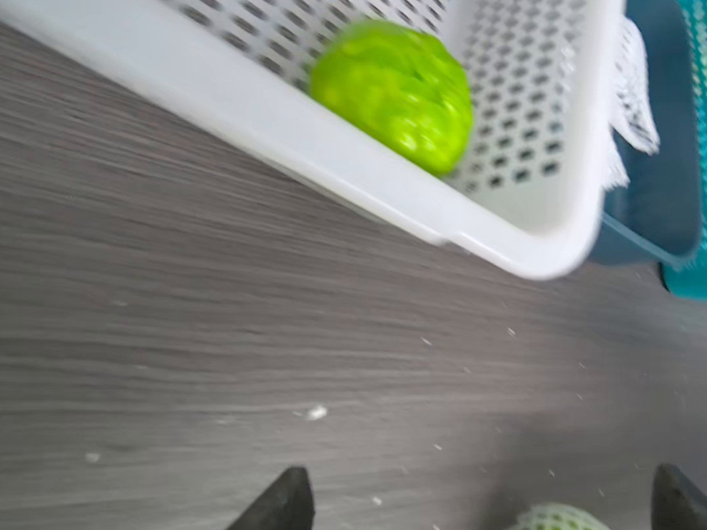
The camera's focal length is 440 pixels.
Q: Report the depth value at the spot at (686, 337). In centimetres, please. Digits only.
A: 33.9
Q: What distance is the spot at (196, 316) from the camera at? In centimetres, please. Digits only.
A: 18.9
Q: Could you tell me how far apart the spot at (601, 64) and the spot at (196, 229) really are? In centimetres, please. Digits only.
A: 18.2
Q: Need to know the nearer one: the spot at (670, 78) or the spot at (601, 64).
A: spot at (601, 64)
